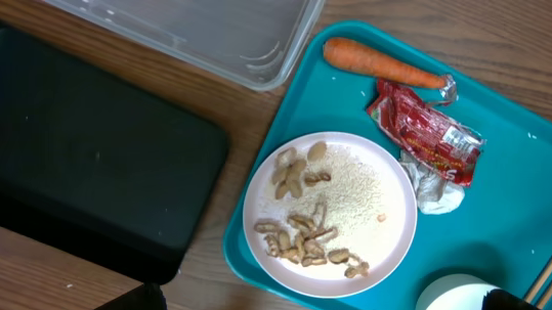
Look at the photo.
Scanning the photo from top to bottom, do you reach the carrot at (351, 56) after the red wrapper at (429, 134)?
no
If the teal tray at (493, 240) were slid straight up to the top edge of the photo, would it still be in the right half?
yes
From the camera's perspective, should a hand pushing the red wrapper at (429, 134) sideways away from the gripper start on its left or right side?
left
